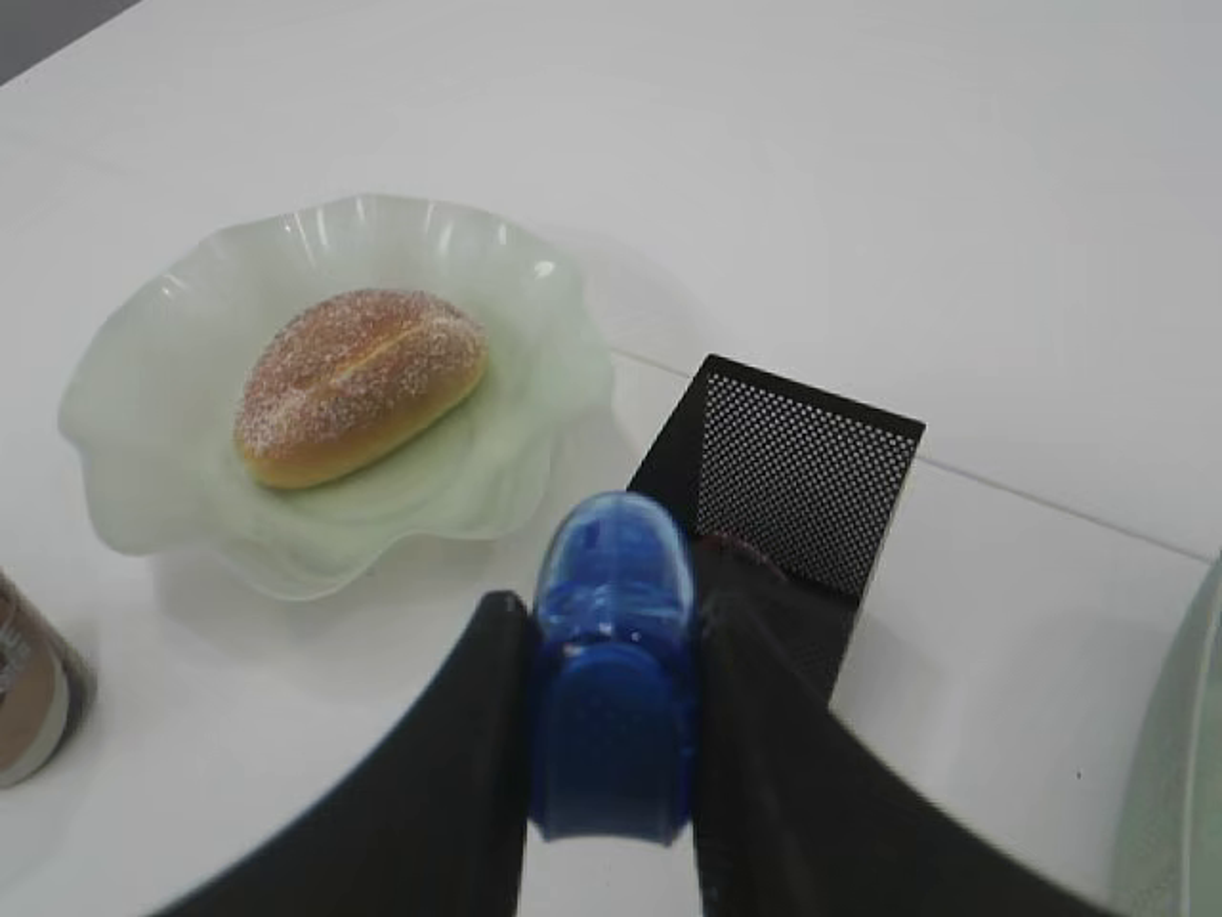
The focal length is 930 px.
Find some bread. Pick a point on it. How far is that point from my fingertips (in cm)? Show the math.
Where the fingertips would meet: pixel (605, 618), depth ≈ 12.1 cm
Bread: pixel (358, 383), depth ≈ 37.5 cm
Forward = object depth - fingertip depth = 37.5 - 12.1 = 25.4 cm
Right of the fingertips ≈ -10.1 cm
Down from the fingertips ≈ -4.1 cm
Distance = sqrt(forward^2 + right^2 + down^2) = sqrt(25.4^2 + (-10.1)^2 + (-4.1)^2) = 27.6 cm
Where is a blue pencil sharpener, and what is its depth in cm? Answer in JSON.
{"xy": [611, 648], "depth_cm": 9.7}
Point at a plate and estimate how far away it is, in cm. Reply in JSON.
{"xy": [136, 411], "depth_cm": 39.5}
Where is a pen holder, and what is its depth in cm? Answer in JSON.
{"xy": [787, 518], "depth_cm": 34.0}
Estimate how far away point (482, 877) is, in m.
0.07
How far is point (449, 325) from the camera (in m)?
0.41
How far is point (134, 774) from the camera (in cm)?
33.1
